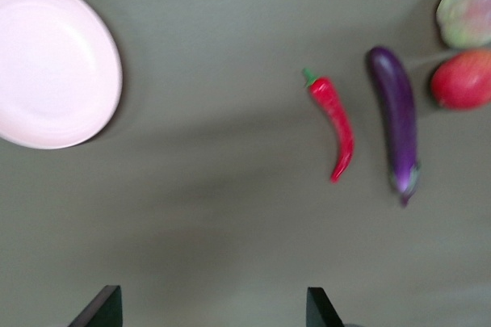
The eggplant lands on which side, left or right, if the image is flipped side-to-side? Left
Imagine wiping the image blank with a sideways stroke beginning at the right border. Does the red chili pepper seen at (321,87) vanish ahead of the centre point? Yes
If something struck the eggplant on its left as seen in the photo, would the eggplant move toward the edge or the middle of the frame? The edge
